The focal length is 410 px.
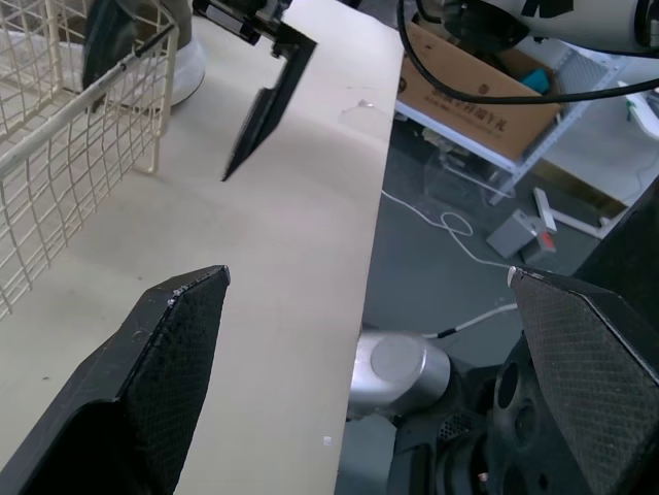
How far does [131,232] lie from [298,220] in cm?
11.6

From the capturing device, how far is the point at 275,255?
280 mm

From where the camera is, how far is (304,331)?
0.826 ft

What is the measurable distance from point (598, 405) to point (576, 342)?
0.011m

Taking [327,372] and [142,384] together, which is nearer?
[142,384]

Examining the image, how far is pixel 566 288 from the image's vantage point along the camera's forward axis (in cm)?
8.2

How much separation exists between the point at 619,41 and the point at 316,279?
25.0 cm

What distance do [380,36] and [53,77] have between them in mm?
453

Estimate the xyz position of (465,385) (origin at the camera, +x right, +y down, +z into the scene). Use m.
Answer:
(0.135, 0.139, 0.412)

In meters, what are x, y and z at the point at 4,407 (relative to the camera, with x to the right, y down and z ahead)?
(-0.141, 0.069, 0.173)

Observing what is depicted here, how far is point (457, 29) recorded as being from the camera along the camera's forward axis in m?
0.308

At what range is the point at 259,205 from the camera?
303 millimetres

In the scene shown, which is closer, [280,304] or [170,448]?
[170,448]

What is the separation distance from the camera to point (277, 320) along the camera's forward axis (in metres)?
0.250

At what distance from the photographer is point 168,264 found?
0.244m

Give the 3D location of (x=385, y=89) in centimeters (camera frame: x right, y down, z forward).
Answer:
(6.5, -19.6, 50.0)

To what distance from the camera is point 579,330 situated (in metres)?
0.075

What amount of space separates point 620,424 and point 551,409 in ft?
0.073

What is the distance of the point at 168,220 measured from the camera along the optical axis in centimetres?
26.4

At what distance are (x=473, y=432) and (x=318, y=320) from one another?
0.171m
